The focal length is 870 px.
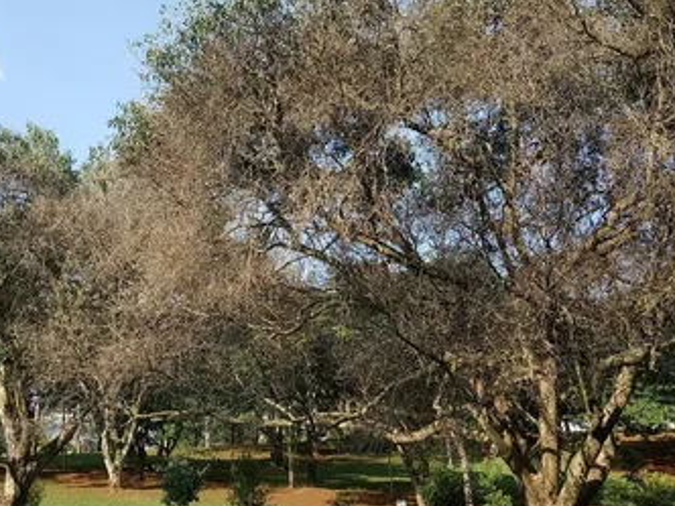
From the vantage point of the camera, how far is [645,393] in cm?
4664

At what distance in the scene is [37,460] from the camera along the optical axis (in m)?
21.6

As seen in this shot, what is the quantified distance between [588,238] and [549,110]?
1874 mm

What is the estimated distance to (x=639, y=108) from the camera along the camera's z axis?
1274 centimetres

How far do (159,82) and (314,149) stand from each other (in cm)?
366

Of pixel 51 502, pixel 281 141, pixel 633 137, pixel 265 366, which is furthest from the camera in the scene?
pixel 51 502

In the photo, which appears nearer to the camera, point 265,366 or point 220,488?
point 265,366

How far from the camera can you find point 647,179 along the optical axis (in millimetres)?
11317

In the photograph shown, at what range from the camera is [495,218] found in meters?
13.8

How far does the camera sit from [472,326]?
42.1 ft

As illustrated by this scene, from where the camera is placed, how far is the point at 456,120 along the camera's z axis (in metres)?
12.8

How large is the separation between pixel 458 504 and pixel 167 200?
15442 mm

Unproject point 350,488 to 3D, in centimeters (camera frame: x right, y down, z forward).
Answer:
(67, 1286, 4788)

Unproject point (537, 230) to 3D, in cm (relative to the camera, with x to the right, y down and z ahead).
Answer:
(276, -31, 1240)

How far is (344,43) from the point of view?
13220mm

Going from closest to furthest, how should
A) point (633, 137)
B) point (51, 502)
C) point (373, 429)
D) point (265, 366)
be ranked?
point (633, 137) → point (373, 429) → point (265, 366) → point (51, 502)

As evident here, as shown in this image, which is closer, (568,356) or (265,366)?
(568,356)

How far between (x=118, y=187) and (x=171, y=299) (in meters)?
5.91

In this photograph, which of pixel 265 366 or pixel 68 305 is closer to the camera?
pixel 68 305

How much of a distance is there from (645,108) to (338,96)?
173 inches

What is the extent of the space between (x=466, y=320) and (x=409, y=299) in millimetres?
885

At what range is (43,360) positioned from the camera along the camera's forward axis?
18.9 metres

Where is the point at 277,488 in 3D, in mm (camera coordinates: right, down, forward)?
(-3161, 12292, 45439)
